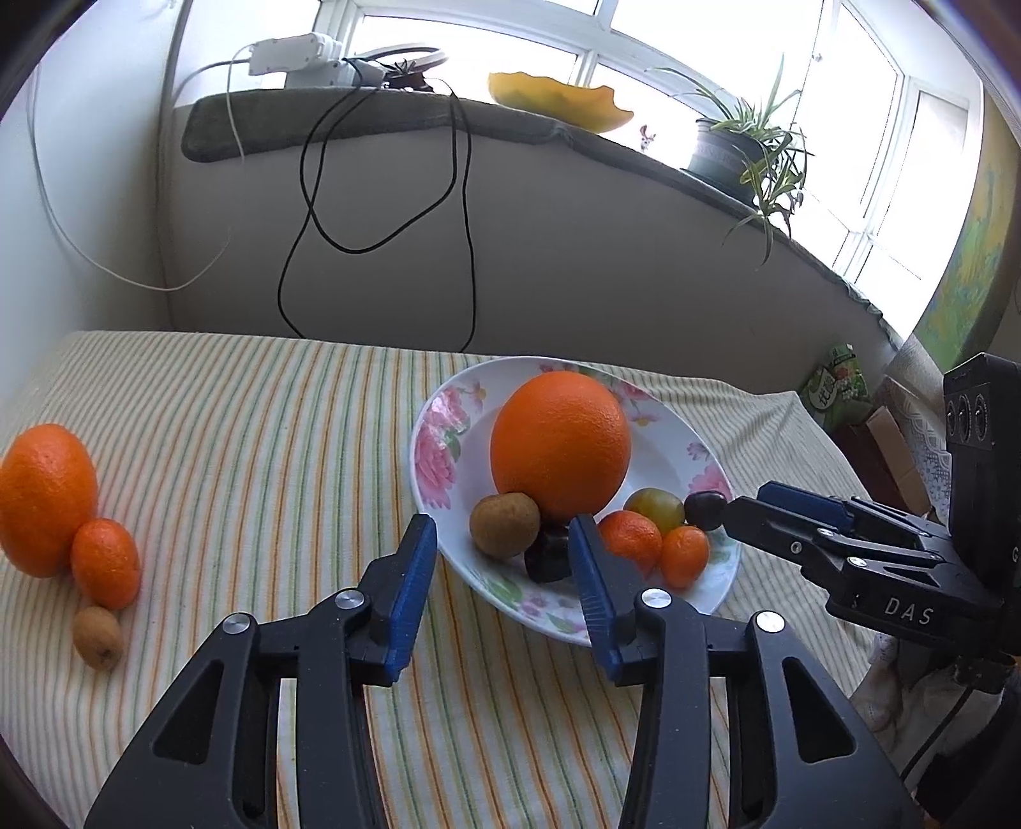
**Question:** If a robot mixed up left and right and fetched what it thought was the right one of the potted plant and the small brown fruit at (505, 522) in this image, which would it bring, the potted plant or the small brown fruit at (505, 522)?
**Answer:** the small brown fruit

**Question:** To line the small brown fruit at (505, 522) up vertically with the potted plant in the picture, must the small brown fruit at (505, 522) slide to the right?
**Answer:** yes

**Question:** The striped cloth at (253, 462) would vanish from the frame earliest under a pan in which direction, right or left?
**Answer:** right

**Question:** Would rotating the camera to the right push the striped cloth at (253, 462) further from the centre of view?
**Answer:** yes

